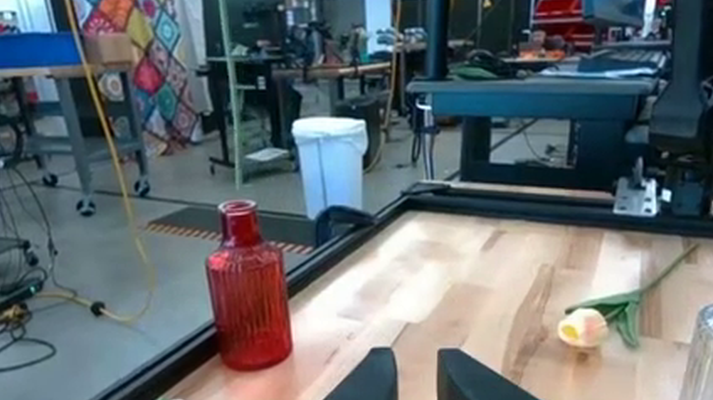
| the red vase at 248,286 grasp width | 6 cm. |
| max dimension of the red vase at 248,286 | 13 cm. |
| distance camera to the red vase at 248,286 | 40 cm. |
